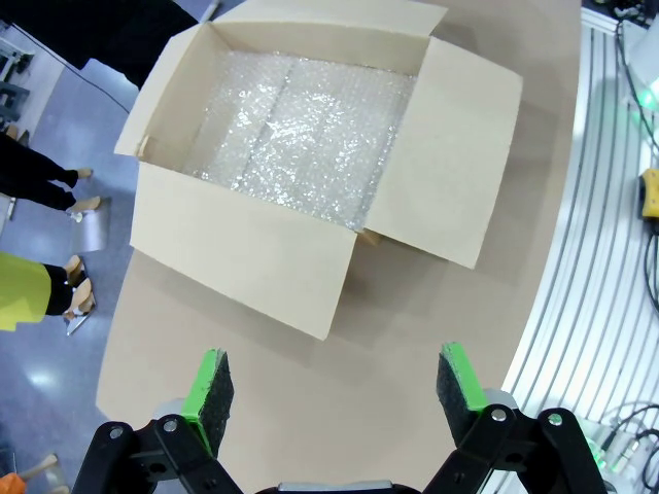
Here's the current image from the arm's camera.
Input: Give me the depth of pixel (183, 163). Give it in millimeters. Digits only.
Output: 573
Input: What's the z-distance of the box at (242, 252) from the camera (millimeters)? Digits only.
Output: 435
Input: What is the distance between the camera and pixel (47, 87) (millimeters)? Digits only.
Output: 2435
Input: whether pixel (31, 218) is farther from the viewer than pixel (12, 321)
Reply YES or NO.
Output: YES.
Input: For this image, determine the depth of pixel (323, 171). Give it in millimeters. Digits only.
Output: 493
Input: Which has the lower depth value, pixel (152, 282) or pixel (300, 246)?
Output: pixel (300, 246)
